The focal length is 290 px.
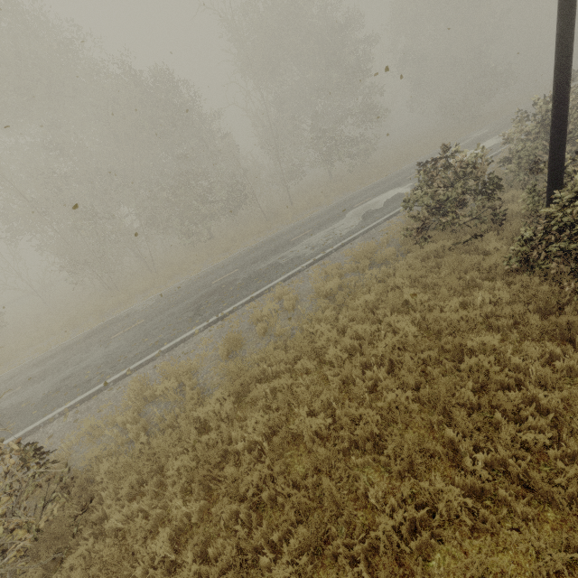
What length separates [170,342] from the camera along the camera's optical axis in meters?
10.5

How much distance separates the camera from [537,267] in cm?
664

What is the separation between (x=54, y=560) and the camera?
5.05 metres

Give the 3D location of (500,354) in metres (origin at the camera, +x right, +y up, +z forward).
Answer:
(4.12, -1.28, 5.63)

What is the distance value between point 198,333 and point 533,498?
31.3 ft

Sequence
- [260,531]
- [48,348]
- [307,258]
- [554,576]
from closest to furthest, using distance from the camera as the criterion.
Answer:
1. [554,576]
2. [260,531]
3. [307,258]
4. [48,348]

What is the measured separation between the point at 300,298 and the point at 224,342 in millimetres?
3045

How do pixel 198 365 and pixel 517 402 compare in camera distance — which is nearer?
pixel 517 402

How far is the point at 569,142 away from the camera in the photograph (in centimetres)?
1080

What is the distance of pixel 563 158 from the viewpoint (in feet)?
20.2

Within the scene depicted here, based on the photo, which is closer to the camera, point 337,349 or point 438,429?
point 438,429

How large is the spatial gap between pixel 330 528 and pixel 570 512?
290 centimetres

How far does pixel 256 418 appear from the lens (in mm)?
5977

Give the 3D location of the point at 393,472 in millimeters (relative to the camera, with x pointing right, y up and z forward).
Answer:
(1557, -2742, 4312)

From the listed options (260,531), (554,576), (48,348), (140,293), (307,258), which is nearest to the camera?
(554,576)

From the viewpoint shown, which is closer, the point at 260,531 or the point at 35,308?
the point at 260,531

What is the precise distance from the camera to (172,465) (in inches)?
225

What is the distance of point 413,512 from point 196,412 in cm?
505

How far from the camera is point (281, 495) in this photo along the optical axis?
4496 mm
